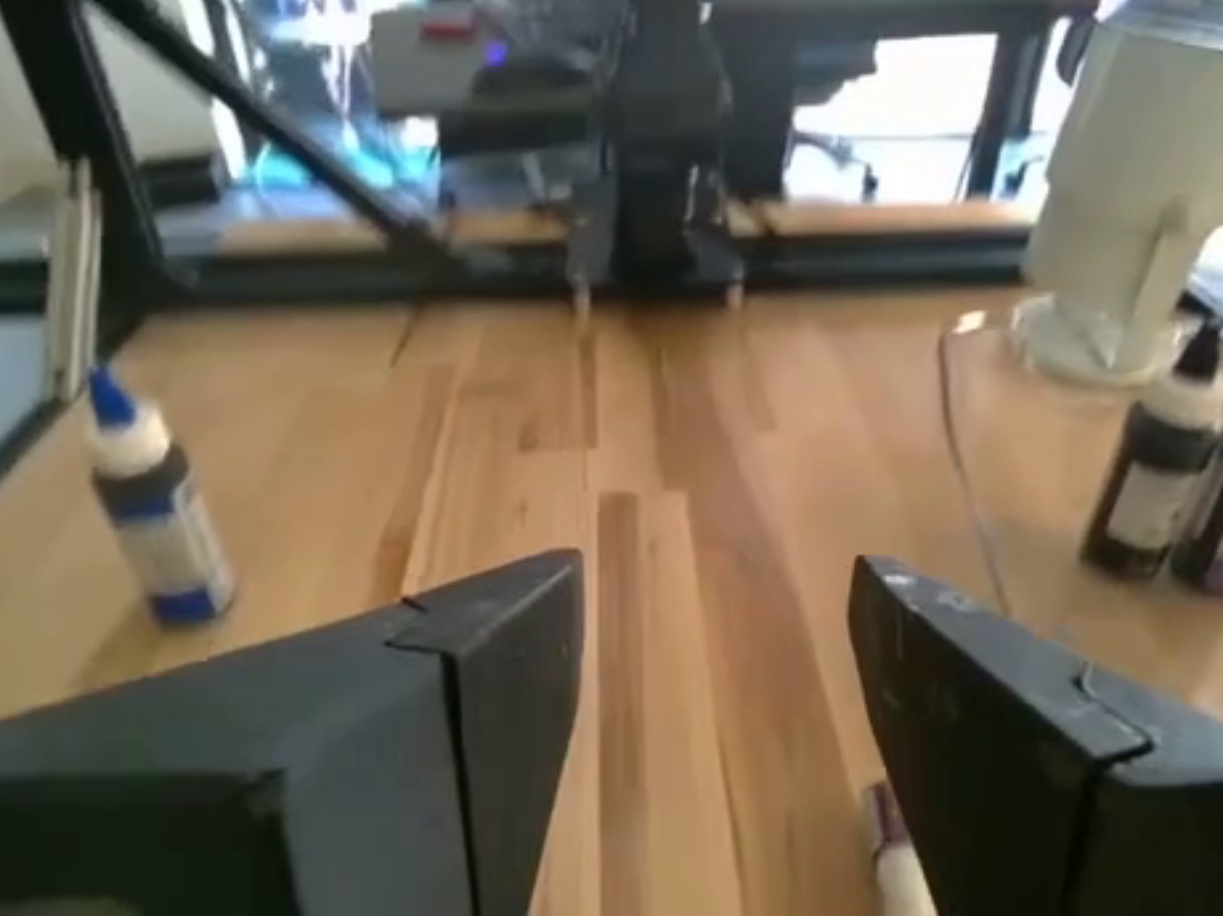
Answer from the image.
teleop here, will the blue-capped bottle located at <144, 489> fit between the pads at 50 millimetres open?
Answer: Yes.
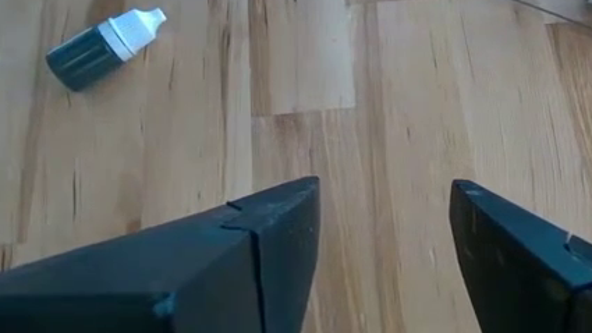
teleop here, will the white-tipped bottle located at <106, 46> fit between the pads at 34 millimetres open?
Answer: Yes.
